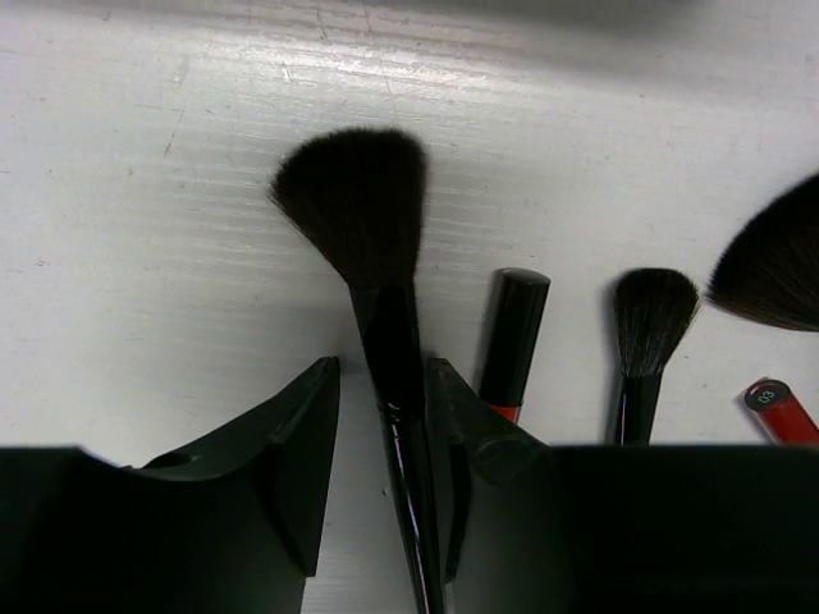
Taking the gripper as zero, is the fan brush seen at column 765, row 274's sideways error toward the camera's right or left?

Right.

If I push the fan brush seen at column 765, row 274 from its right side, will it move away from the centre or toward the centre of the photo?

Toward the centre.

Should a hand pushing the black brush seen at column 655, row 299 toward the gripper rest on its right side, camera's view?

Yes.

